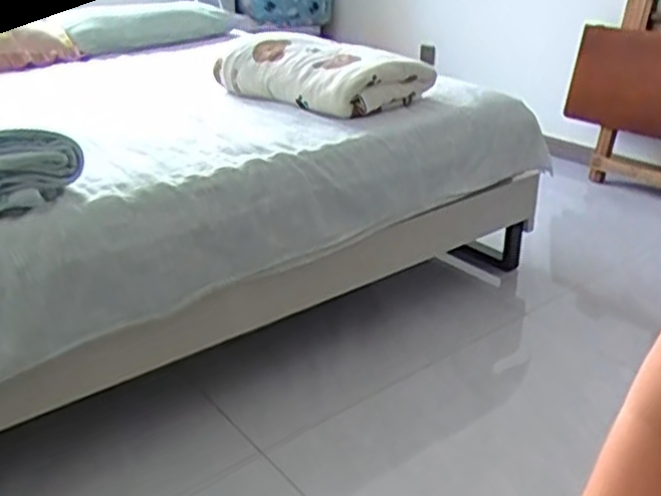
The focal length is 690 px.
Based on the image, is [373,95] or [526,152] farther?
[526,152]

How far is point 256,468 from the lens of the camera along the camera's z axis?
1399 millimetres

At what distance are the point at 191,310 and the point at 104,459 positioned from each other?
38.9 centimetres

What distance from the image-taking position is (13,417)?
47.93 inches

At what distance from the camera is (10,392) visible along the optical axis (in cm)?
116.8

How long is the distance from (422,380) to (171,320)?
2.136 ft

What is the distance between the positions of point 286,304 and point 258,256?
0.600ft

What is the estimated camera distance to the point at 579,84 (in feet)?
8.905

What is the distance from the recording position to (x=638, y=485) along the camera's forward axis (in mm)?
340

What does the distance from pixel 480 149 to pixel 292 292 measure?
61.3 cm

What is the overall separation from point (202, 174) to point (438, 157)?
0.575 m

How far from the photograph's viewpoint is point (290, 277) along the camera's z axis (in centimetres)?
145.4

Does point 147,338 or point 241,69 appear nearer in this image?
point 147,338

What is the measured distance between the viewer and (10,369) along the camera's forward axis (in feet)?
3.620

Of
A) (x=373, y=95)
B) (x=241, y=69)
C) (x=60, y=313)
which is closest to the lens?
(x=60, y=313)

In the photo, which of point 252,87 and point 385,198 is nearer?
point 385,198

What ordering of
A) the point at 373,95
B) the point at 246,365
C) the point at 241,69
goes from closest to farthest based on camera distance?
1. the point at 246,365
2. the point at 373,95
3. the point at 241,69

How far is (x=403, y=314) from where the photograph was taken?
168.7 centimetres

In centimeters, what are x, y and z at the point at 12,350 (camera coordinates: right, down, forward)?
(-51.3, 16.6, 111.8)

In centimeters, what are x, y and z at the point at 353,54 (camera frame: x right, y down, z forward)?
(5.6, -48.0, 171.9)

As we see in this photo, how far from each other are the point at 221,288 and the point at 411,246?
0.555 meters

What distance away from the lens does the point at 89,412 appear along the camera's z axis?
133.6 centimetres

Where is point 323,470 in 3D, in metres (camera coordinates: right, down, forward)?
(-0.015, 0.511, 1.592)
